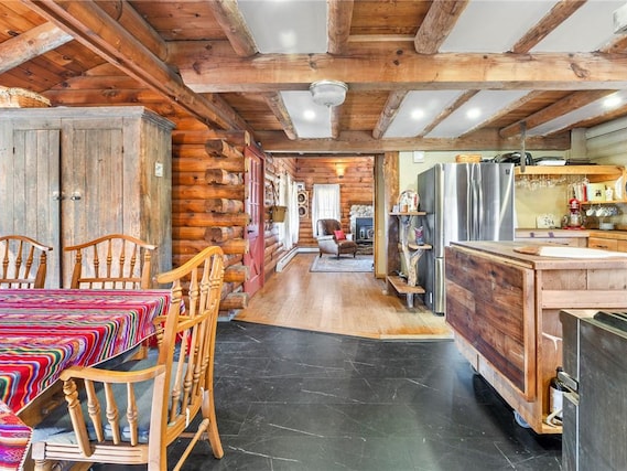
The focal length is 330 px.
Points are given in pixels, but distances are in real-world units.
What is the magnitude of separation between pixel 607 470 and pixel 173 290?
1111mm

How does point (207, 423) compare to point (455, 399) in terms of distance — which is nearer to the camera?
point (207, 423)

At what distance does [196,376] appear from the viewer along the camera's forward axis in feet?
4.26

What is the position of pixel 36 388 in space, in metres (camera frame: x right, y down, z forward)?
(-0.70, 0.39, 0.87)

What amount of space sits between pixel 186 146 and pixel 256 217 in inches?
64.5

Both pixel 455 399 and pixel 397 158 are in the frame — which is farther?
pixel 397 158

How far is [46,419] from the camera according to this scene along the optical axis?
44.4 inches

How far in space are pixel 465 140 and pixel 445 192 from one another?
59.1 inches

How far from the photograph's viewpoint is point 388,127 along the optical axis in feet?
13.5

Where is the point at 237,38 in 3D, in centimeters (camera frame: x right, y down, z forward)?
(-47, -124, 211)

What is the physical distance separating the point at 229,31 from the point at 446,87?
5.13 feet

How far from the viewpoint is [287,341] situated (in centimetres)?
300

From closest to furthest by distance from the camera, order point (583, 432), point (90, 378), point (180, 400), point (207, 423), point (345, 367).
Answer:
point (583, 432)
point (90, 378)
point (180, 400)
point (207, 423)
point (345, 367)

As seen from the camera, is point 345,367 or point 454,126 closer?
point 345,367

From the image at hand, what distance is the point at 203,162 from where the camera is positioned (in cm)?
368

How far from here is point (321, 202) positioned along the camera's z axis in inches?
422

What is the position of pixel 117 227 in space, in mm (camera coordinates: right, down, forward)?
(-1659, -66, 2884)

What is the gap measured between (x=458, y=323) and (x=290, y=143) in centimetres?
359

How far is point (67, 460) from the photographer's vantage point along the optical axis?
1.13 metres

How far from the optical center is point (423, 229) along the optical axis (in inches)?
164

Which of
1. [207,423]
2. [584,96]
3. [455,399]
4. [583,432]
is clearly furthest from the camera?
[584,96]

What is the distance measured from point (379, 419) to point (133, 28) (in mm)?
2760

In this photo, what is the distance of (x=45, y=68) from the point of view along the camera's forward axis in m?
3.34
